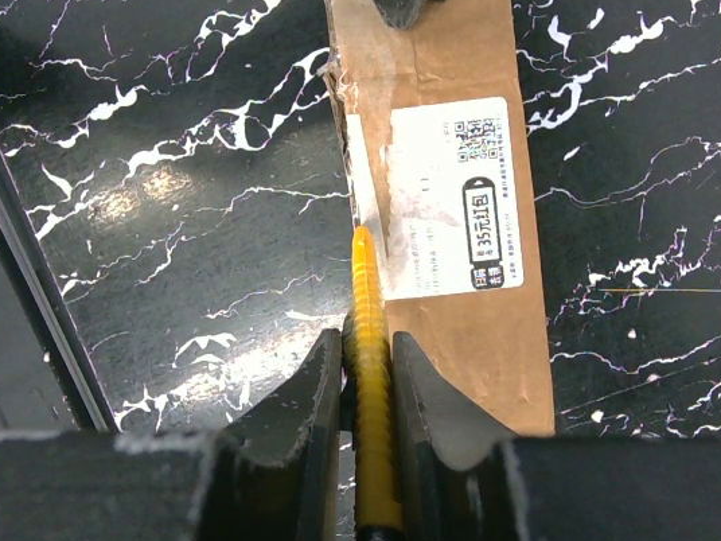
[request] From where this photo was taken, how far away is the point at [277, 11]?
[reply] 27.8 centimeters.
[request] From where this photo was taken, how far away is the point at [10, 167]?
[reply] 29.6 centimeters.
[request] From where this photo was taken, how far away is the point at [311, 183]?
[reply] 28.5 centimeters.
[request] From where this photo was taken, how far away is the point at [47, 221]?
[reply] 29.8 centimeters.
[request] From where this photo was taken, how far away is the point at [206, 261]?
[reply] 29.3 centimeters.
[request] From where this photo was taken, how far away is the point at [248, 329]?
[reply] 29.5 centimeters.
